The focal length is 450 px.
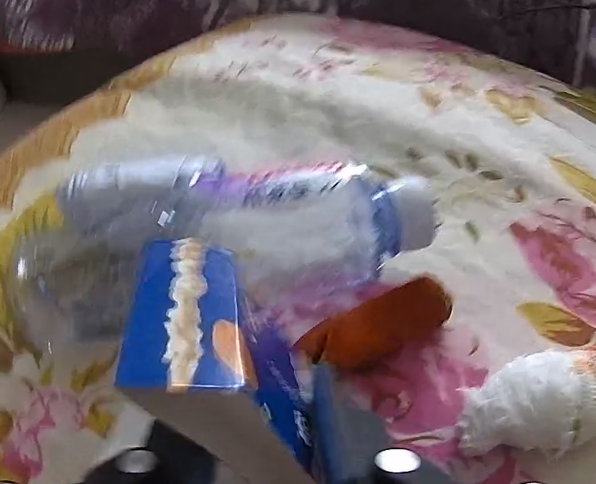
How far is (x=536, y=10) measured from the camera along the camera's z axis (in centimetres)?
34.3

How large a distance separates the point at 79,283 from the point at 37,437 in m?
0.074

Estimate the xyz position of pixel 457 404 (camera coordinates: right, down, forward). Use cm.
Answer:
(6.2, 6.1, 15.6)

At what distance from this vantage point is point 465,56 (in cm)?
35.5

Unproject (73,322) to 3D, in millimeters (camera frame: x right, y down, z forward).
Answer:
(-103, 36, 185)

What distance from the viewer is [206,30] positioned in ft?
1.850

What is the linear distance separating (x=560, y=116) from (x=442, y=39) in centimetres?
15.9

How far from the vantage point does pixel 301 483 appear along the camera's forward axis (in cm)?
7.9

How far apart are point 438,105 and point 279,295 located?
178mm

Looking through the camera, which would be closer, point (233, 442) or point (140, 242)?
point (233, 442)

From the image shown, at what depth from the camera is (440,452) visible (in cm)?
14.4

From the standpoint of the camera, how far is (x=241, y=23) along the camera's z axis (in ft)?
1.548

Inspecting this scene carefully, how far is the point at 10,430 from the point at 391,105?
28.9cm

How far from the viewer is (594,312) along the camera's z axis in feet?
0.573

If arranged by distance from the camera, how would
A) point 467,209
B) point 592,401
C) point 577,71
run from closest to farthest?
point 592,401
point 467,209
point 577,71

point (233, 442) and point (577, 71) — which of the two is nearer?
point (233, 442)

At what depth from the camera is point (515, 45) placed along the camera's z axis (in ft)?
1.205

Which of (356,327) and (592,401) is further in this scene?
(356,327)

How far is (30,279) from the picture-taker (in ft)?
0.534

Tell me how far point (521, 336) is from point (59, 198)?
0.234 m

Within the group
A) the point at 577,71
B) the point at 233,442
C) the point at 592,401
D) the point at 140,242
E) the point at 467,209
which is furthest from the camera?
the point at 577,71

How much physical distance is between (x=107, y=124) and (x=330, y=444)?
330 mm

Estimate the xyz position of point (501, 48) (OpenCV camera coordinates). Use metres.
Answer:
(0.200, -0.191, 0.375)
